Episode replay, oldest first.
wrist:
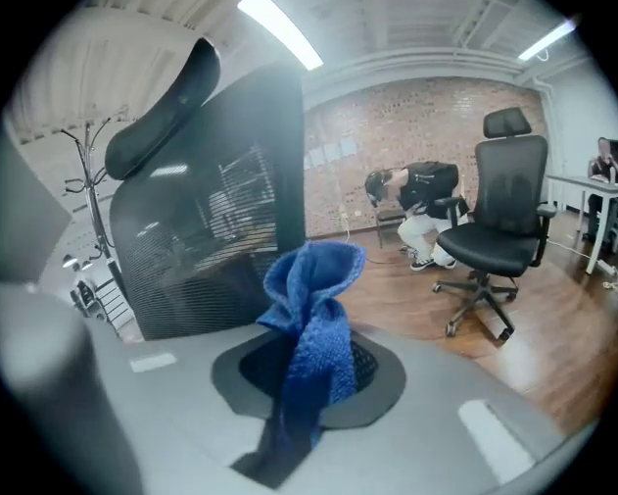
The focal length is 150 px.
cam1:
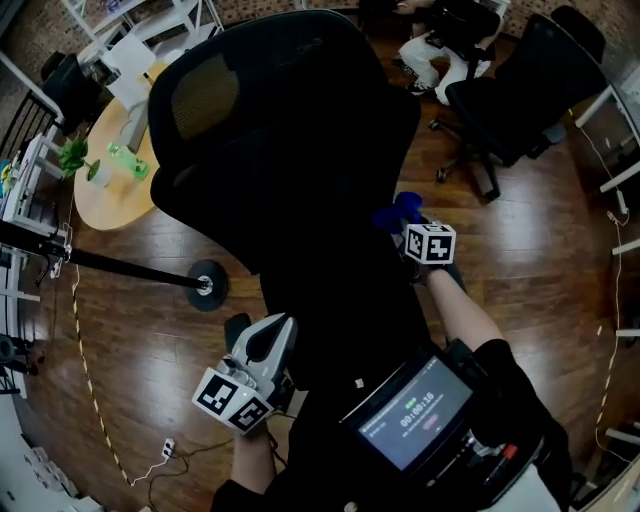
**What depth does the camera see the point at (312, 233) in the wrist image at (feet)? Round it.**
9

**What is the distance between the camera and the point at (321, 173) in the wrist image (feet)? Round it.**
8

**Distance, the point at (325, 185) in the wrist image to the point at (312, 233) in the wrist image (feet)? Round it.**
3

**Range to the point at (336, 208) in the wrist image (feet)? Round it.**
8

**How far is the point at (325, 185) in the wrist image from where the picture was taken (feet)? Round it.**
8

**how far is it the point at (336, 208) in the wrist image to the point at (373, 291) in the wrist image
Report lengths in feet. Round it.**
6

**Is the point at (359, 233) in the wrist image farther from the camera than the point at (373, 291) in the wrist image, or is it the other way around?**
point at (359, 233) in the wrist image

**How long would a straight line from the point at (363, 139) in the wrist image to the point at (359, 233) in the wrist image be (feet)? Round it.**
5

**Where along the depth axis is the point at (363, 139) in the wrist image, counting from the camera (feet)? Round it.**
6

